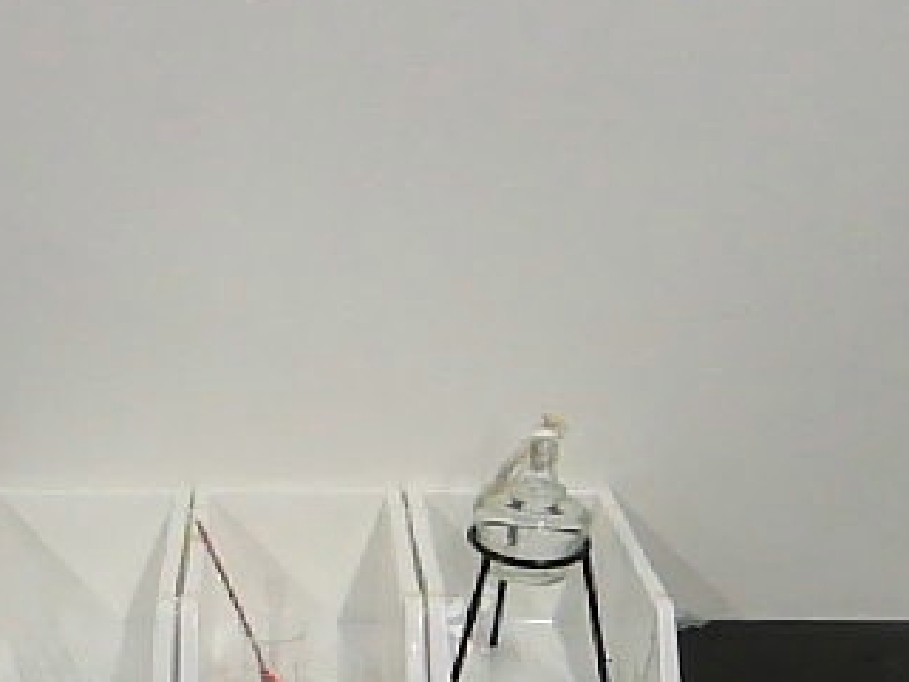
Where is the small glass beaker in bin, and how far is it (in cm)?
(281, 663), 98.9 cm
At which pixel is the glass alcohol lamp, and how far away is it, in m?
(528, 519), 0.939 m
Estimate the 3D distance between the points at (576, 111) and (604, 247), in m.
0.094
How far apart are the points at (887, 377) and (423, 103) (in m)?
0.398
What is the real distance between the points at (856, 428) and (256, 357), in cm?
45.0
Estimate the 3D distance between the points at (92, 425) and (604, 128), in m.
0.416
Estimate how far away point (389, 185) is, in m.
0.951
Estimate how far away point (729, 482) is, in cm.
104.6
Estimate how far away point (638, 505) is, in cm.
104.1
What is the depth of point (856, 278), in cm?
98.7
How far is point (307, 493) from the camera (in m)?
1.041
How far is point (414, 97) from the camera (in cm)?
92.9
